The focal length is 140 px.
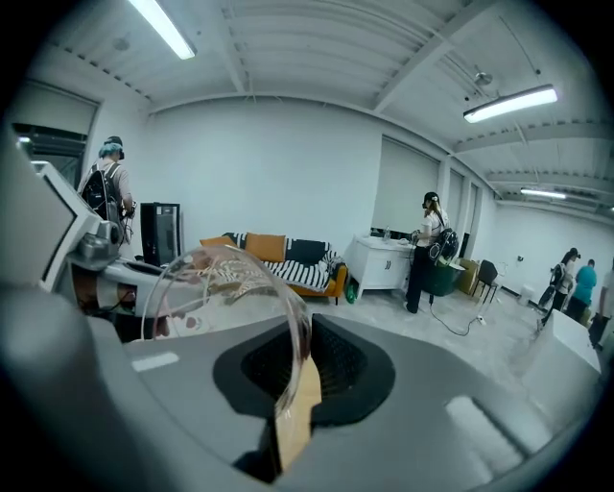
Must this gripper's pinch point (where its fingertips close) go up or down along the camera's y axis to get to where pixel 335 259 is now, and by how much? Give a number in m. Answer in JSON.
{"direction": "down", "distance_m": 0.149}

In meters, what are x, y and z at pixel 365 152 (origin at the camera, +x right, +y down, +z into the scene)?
(0.828, -1.305, 1.823)

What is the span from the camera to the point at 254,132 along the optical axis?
165.3cm

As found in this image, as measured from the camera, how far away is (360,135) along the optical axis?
176.1 cm

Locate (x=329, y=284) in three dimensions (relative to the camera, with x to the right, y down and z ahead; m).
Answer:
(0.232, 0.454, 1.504)

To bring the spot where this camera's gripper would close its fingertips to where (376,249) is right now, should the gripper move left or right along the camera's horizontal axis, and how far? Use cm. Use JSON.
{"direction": "right", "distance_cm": 84.1}

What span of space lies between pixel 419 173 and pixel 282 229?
257.9 centimetres

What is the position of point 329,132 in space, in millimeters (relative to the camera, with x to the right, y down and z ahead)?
(303, -1541, 1729)

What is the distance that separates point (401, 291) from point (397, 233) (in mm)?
980

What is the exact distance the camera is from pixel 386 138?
6.226ft

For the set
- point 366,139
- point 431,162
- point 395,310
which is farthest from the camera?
point 431,162

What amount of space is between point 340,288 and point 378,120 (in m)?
2.51

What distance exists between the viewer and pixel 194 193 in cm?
176.3

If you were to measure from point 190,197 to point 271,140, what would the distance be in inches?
57.24

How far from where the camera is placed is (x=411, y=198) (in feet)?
7.08

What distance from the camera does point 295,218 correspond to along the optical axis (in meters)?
1.97

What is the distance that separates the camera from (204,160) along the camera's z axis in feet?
5.50

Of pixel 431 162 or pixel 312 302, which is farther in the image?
pixel 431 162

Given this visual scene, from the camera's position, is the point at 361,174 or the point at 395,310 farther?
the point at 361,174

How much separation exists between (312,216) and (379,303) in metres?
1.48

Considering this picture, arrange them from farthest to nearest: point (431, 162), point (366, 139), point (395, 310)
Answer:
point (431, 162)
point (366, 139)
point (395, 310)

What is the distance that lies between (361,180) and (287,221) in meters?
1.21

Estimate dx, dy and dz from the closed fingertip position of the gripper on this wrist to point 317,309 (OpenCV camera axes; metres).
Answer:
(0.110, 0.702, 1.425)

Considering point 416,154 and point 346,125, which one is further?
point 416,154

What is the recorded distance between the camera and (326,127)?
5.610 feet

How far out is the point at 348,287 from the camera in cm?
193.9

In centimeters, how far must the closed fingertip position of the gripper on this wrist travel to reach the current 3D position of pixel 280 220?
192.2
